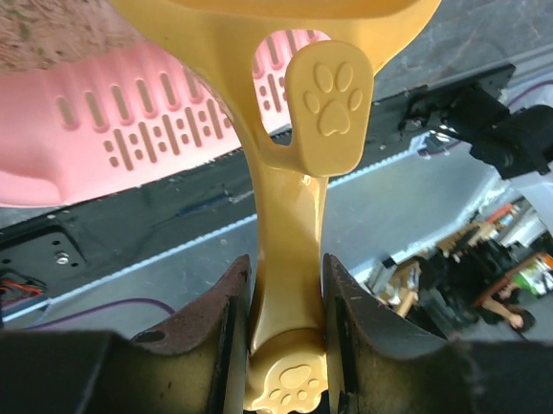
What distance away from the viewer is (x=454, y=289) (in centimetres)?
360.8

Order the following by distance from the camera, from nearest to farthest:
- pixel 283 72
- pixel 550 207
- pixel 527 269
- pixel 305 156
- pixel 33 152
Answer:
1. pixel 305 156
2. pixel 33 152
3. pixel 283 72
4. pixel 550 207
5. pixel 527 269

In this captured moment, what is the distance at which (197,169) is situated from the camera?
372 millimetres

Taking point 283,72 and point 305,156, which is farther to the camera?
point 283,72

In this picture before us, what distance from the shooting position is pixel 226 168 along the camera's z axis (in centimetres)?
39.1

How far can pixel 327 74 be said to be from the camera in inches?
3.22

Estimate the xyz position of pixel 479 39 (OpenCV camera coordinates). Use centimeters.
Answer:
(25.0, -20.6, 44.7)

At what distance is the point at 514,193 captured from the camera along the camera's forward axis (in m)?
1.05

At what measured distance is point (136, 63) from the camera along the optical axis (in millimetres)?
186

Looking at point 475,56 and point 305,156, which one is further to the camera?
point 475,56

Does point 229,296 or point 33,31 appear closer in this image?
point 229,296

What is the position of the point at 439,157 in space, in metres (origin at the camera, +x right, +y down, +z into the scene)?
(0.278, -0.085, 0.627)

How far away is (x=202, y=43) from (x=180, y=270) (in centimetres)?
42.8

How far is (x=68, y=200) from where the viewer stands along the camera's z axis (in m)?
0.20

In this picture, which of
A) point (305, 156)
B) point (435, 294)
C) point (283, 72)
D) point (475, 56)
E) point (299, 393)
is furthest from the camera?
point (435, 294)

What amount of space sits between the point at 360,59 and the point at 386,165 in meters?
0.50

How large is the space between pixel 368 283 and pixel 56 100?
87.6 centimetres

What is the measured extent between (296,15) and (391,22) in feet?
0.08

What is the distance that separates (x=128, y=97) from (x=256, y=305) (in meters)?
0.13

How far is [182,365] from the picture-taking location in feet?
0.15

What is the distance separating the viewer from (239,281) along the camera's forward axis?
10.8 centimetres

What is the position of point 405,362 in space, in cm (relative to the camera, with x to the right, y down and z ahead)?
(1.5, 1.8, 4.3)
